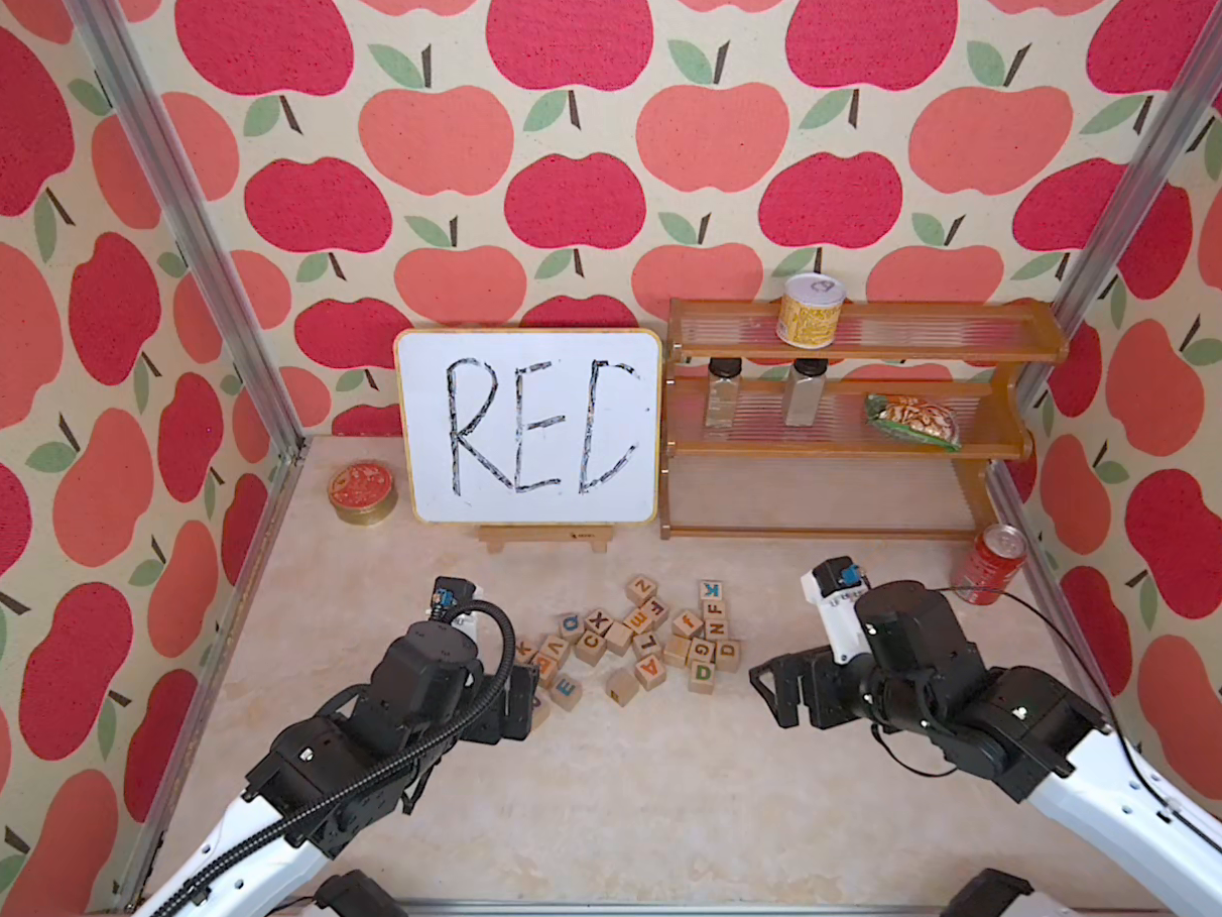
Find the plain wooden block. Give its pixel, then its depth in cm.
(624, 684), 94.4 cm
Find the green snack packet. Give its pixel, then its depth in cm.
(933, 423), 96.1 cm
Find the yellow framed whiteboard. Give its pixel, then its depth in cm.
(507, 426), 99.3 cm
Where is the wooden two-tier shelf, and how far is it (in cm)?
(903, 426), 97.2 cm
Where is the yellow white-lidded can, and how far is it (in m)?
(805, 324), 0.903 m
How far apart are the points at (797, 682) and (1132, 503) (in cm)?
60.2
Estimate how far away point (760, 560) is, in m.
1.081
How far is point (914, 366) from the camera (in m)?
1.160
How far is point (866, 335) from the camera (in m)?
1.121
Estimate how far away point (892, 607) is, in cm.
56.7
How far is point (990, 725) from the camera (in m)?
0.506
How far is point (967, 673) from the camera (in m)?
0.560
